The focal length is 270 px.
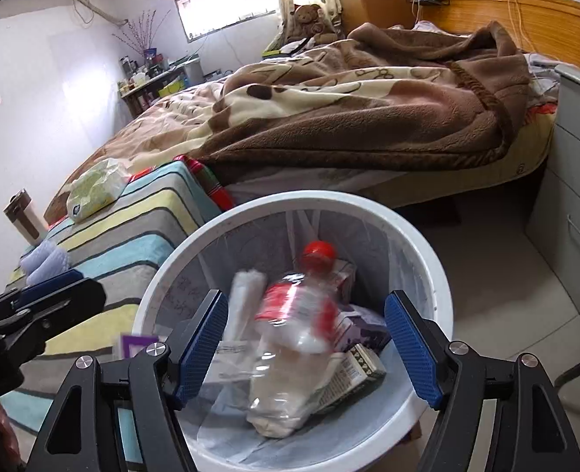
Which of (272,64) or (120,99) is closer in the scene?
(272,64)

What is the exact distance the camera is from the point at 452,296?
0.609 m

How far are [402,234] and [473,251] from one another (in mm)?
686

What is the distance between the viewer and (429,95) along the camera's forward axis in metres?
0.476

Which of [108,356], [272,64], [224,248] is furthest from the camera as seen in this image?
[272,64]

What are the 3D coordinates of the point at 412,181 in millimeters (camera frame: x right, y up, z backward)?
(236, 105, -475)

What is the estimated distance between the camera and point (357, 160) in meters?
0.448

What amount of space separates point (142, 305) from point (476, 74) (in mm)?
760

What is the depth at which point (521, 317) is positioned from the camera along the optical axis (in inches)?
19.09

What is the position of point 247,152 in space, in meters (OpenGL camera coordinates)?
(-0.078, 0.151, -0.469)

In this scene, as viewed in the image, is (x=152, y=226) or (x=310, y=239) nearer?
(x=310, y=239)

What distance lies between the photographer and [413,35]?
0.655 m

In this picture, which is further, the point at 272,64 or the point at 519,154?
the point at 272,64

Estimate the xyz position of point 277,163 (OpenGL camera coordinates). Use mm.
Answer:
(-24, 129, -467)

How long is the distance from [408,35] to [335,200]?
87.1 centimetres

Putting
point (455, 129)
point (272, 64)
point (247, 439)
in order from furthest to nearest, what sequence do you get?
point (272, 64)
point (455, 129)
point (247, 439)

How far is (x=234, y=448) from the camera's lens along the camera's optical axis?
0.135m

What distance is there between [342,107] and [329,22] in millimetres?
2031

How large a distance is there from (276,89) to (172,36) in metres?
2.265

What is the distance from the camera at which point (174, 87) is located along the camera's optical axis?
1.893m

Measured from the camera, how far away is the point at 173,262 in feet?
0.755

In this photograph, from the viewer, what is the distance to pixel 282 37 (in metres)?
1.885

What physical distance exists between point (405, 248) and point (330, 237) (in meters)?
0.089
